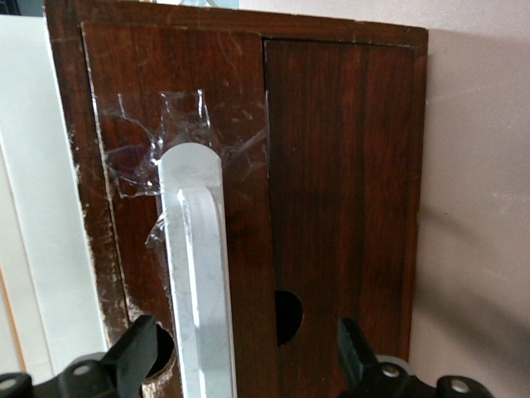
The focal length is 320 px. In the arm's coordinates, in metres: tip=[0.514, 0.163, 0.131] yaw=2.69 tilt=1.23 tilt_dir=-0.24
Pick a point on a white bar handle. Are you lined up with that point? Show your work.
White bar handle: pixel (199, 274)
Spot straight below the gripper: (243, 306)
Error right in the picture ~ 0.007 m, ignoring height (the point only appears left of the landing spot because of the viewpoint)
Error up in the picture ~ 0.029 m
Picture right, in the arm's axes = (cos(yaw), sin(yaw)) = (cos(2.69), sin(2.69)) = (-0.900, 0.436)
Picture up, in the arm's axes = (-sin(yaw), cos(yaw)) = (-0.436, -0.900)
Move = error right * picture right + error up * picture up = 0.007 * (-0.900, 0.436) + 0.029 * (-0.436, -0.900) = (-0.019, -0.023) m
New position = tip + move = (0.514, 0.163) + (-0.019, -0.023) = (0.495, 0.140) m
Distance to move = sqrt((-0.019)**2 + (-0.023)**2) = 0.030 m
Lined up (within 0.02 m)? 0.030 >= 0.02, so no
